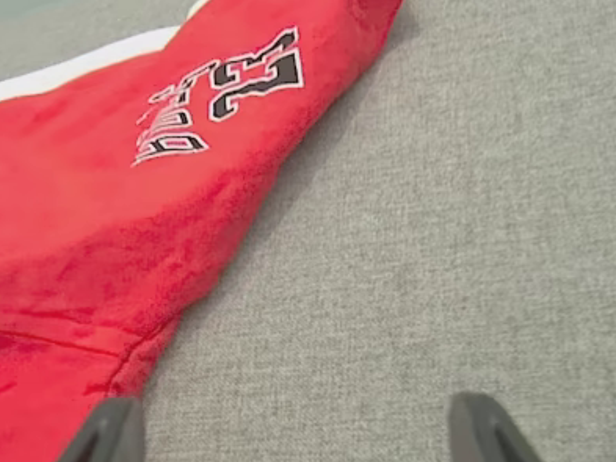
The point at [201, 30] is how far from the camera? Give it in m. 0.280
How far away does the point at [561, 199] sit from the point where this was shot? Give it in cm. 18.9
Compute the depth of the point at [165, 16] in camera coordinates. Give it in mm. 351
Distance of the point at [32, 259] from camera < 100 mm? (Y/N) N
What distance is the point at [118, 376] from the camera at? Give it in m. 0.180
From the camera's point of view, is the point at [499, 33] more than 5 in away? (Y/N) Y
